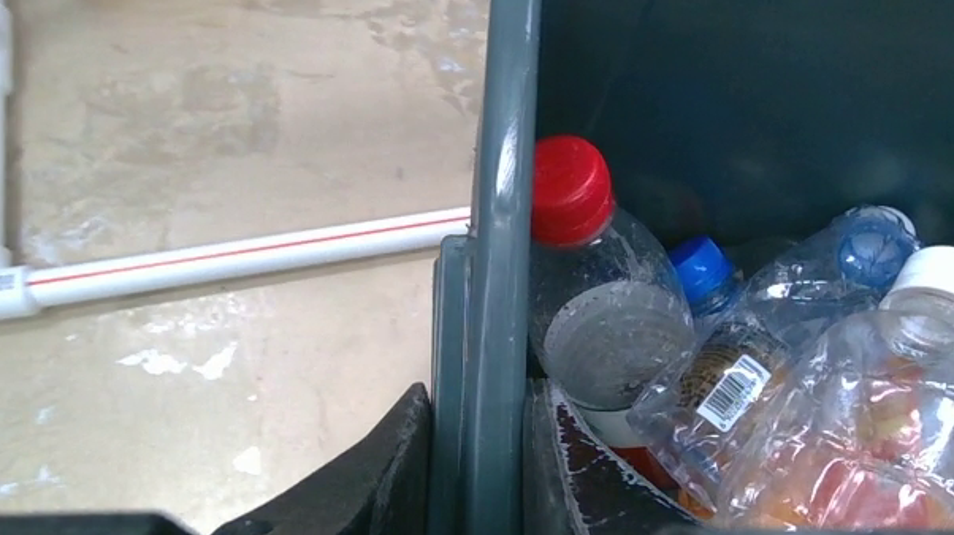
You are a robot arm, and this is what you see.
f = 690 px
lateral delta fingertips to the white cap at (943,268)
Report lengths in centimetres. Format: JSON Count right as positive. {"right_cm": 14.2}
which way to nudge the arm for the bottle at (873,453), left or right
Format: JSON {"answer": "right"}
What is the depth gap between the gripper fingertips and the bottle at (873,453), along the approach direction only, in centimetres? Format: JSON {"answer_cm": 0.9}
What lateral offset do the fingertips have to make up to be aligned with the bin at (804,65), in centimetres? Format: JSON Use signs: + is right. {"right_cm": 9.6}
